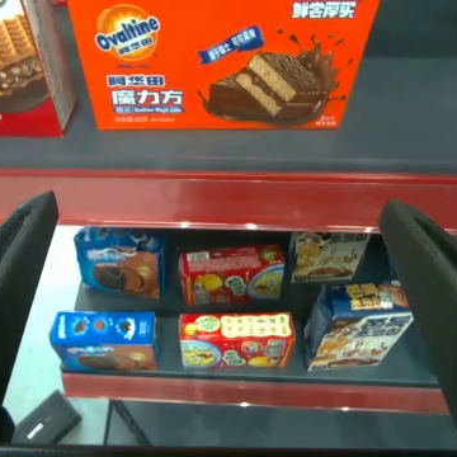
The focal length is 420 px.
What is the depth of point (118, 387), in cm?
58.9
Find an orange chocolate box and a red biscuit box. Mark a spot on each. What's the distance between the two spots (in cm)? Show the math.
Orange chocolate box: pixel (201, 64), depth ≈ 25.1 cm
Red biscuit box: pixel (229, 274), depth ≈ 58.7 cm
Offset in the image plane ≈ 16.7 cm
Depth offset = 58.7 - 25.1 = 33.6 cm
Distance = √(offset in the image plane² + depth offset²) = √(16.7² + 33.6²) = 37.5 cm
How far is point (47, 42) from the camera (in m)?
0.252
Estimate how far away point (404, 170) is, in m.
0.271
